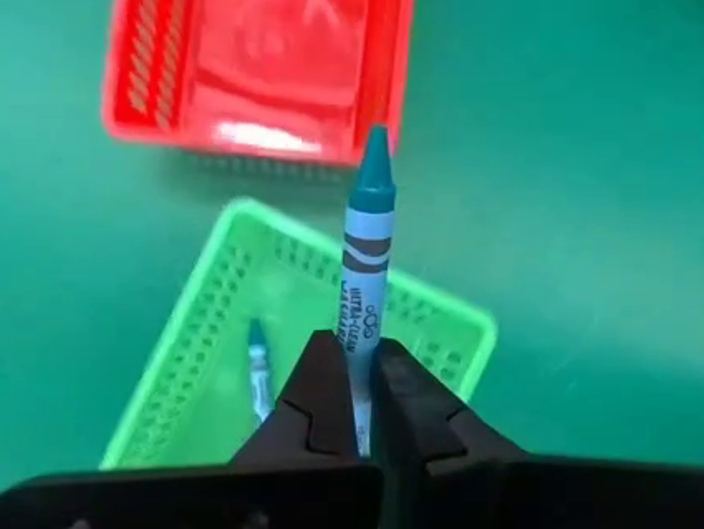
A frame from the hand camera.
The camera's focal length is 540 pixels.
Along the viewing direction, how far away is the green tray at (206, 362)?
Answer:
24 cm
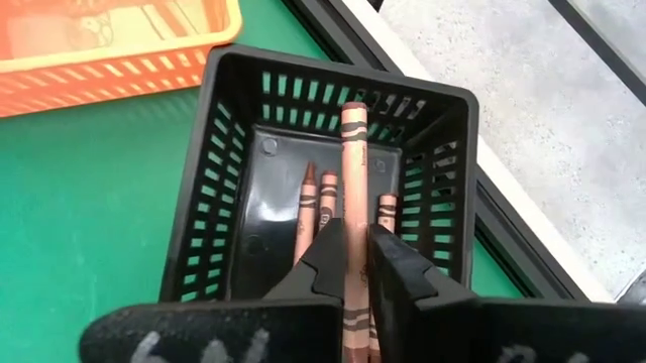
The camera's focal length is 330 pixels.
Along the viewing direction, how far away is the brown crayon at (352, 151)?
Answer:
11 cm
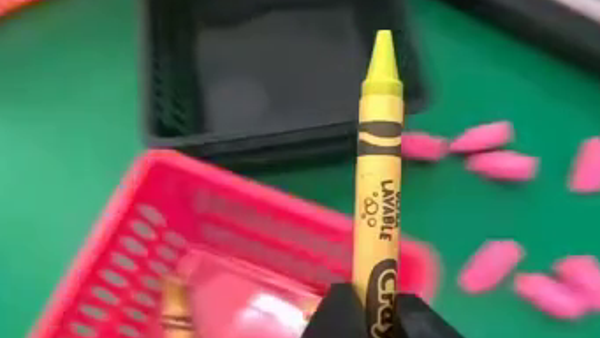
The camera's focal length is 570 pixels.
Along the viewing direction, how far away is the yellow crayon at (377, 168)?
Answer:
11 cm
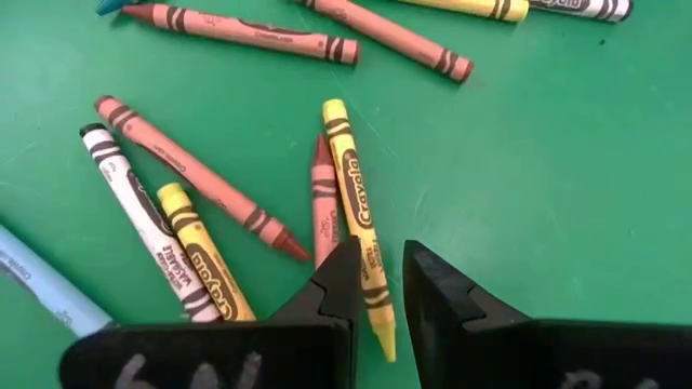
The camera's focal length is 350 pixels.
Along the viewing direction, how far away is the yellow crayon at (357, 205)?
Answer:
12 cm
